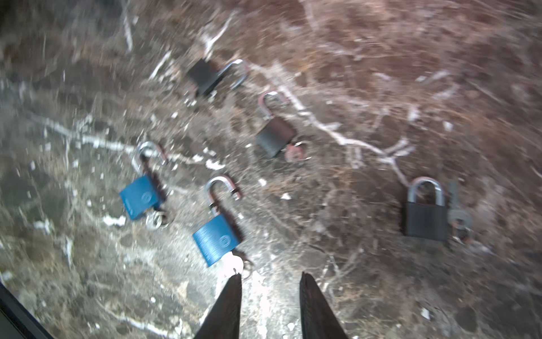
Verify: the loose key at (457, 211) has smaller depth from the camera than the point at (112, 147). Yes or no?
yes

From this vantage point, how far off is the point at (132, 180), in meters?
0.226 meters.

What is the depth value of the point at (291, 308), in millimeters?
I'd estimate 178 millimeters.

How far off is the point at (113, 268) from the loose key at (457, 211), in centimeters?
The distance is about 35.1 centimeters.

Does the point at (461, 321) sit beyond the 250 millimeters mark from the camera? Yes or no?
no

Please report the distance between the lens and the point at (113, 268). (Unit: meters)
I'd say 0.214 meters.

